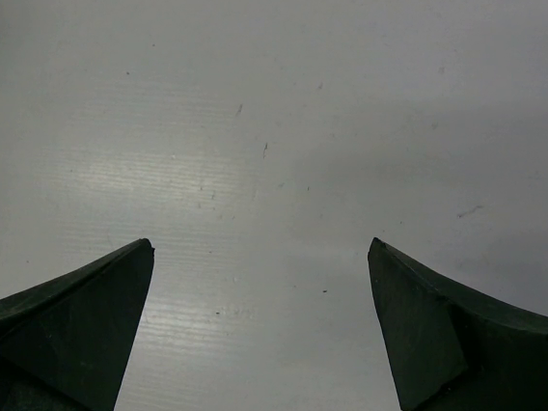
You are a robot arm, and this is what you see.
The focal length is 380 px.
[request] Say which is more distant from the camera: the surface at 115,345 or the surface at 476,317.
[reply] surface at 115,345
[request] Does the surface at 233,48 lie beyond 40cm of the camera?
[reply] Nope.
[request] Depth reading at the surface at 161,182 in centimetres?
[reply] 29.2
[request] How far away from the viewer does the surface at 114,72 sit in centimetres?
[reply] 30.0
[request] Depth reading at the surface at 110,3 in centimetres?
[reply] 30.3
